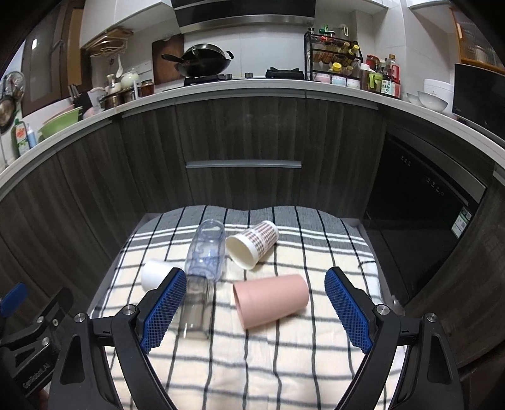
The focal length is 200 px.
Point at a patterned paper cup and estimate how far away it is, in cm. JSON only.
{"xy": [251, 244], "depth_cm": 33.9}
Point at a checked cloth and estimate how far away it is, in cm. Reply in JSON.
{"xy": [284, 363], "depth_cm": 22.7}
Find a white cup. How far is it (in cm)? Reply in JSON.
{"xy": [153, 273], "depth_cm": 28.4}
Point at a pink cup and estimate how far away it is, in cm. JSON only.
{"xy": [271, 304], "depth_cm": 25.4}
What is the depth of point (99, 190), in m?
0.74
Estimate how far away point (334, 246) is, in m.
0.41
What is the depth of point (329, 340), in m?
0.25
